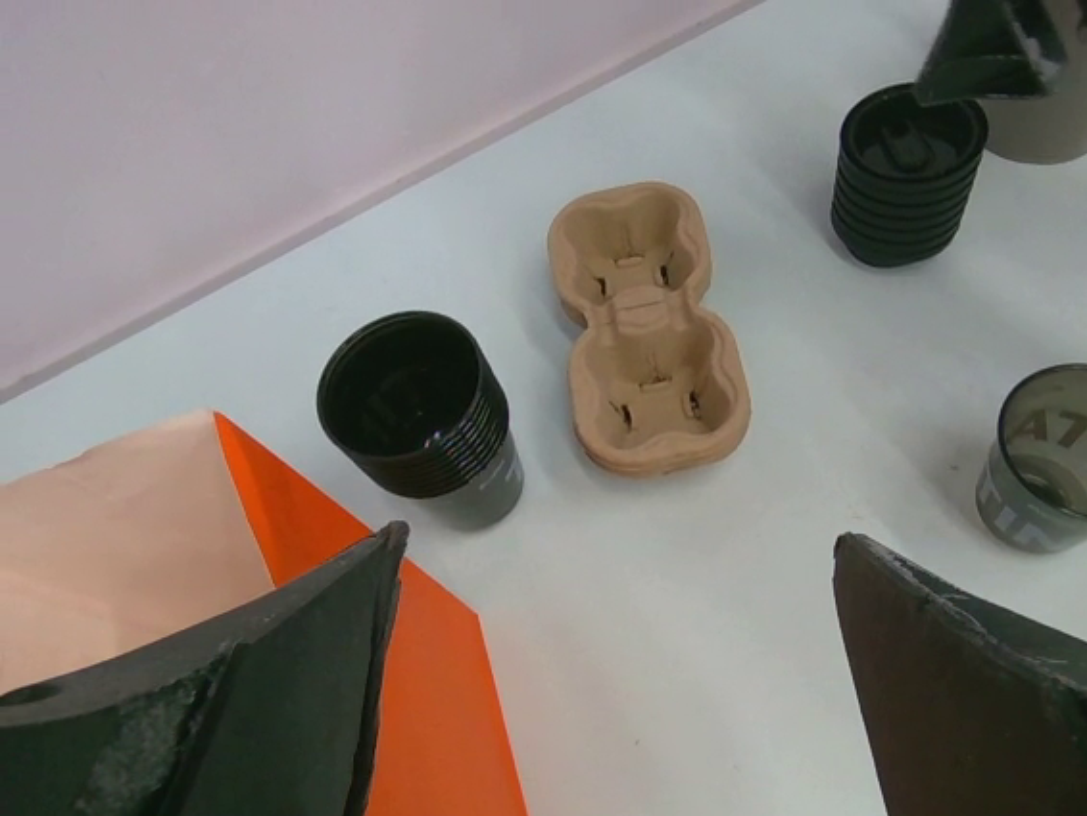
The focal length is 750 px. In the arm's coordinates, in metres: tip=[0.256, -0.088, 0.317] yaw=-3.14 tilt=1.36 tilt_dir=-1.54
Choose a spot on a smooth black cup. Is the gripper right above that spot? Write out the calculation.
Smooth black cup: pixel (411, 402)
Going straight down, the gripper lands at: (697, 747)
Gap right in the image ≈ -0.152 m
Gap up in the image ≈ 0.183 m
Image right, in the arm's axes = (cos(yaw), sin(yaw)) = (cos(-3.14), sin(-3.14)) = (-1.000, -0.002)
Image up, in the arm's axes = (-sin(yaw), cos(yaw)) = (0.002, -1.000)
Move = gap right · image right + gap up · image up = -0.152 · (-1.000, -0.002) + 0.183 · (0.002, -1.000) = (0.152, -0.183) m
New position = tip + move = (0.256, -0.088) + (0.152, -0.183) = (0.408, -0.271) m
Length of the move = √(0.152² + (-0.183)²) = 0.238 m
Lined up (within 0.02 m)? 0.238 ≥ 0.02, so no
